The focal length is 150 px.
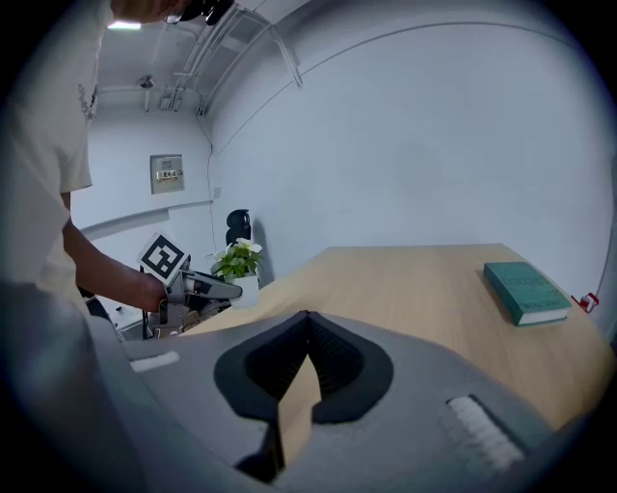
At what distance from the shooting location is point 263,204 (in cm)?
135.6

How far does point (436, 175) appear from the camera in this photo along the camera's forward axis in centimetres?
55.3

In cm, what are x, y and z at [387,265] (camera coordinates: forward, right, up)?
(54.1, 31.5, -8.4)

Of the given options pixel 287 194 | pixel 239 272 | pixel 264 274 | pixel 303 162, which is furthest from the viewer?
pixel 264 274

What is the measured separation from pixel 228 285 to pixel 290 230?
100.8 centimetres

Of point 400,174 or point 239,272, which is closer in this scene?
point 239,272

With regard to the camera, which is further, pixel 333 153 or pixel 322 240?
pixel 322 240

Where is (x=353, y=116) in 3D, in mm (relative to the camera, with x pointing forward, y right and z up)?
(690, 269, 765)

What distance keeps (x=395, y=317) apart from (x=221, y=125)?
99.27 inches

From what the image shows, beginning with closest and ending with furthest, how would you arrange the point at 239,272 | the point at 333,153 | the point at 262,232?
the point at 239,272 → the point at 333,153 → the point at 262,232

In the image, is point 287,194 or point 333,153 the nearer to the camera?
point 333,153

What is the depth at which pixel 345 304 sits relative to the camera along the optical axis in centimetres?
36.6

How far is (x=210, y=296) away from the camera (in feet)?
0.759

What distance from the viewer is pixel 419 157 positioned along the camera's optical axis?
1.881ft

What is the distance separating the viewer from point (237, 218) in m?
1.229

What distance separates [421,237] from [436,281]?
432 millimetres

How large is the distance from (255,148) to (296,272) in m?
1.283

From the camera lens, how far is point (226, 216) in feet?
6.033

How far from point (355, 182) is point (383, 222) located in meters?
0.294

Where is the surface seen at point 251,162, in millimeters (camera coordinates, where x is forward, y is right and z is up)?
(1299, -575, 826)

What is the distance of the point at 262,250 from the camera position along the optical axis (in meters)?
1.580

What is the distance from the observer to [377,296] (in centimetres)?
36.9

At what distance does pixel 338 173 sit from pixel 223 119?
6.114ft
